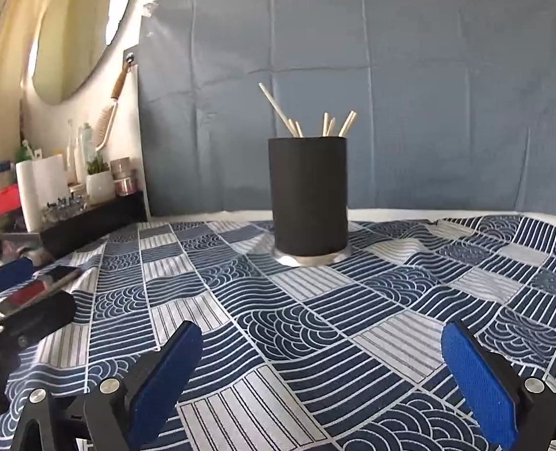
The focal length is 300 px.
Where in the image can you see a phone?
(32,293)

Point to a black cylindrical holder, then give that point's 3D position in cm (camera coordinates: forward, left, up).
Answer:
[308, 195], at (35.6, -3.6, 3.6)

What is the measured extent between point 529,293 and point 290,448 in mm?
296

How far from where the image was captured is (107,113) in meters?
0.617

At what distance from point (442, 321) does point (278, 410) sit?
0.165 metres

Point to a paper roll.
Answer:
(41, 192)

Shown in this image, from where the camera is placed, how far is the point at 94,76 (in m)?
0.706

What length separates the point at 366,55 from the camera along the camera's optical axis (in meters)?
0.518

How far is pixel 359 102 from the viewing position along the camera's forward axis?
550 millimetres

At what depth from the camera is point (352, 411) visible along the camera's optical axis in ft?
0.506

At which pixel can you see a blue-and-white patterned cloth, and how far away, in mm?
(367,305), 272 mm

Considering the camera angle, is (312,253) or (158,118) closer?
(312,253)

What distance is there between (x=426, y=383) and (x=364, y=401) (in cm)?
4.6

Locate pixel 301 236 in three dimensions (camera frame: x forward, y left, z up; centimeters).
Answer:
(37.0, -2.9, -1.3)

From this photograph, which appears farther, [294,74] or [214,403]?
[294,74]

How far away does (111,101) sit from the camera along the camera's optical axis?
0.637 meters

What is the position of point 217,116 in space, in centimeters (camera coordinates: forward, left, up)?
(64.1, 14.2, 24.7)

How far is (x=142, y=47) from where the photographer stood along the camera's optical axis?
64.4 centimetres

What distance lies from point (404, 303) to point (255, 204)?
0.460 m

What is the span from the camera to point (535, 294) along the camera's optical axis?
0.232m

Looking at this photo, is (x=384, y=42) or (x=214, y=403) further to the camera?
(x=384, y=42)
